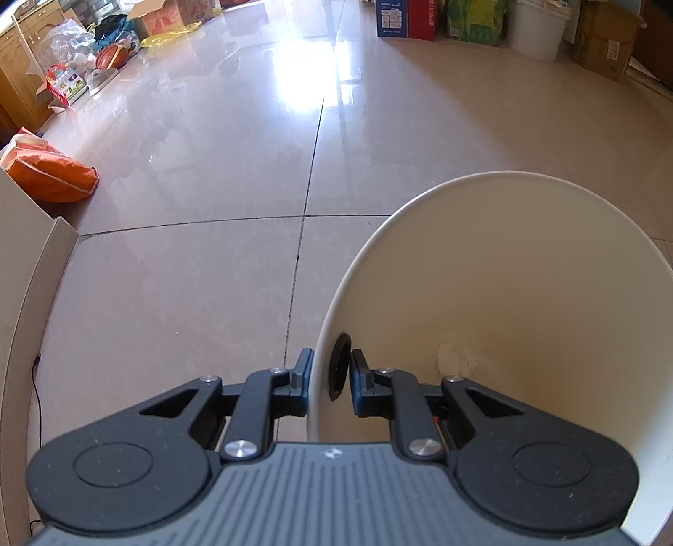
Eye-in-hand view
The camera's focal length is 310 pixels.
- Work out whether pixel (418, 117) or pixel (395, 191) is the more distant one.
= pixel (418, 117)
- Taking 1000 mm as the threshold, is the glossy tiled floor at (210, 177) beyond it from the camera?
= no
- Which object has the greater depth, pixel (240, 35) or pixel (239, 191)?
= pixel (240, 35)
- From this vantage point, how far off is pixel (135, 144) (millimetres)? Just the number.
= 679
- Tell me: pixel (133, 122) or pixel (157, 374), which is nearer the camera?
= pixel (157, 374)
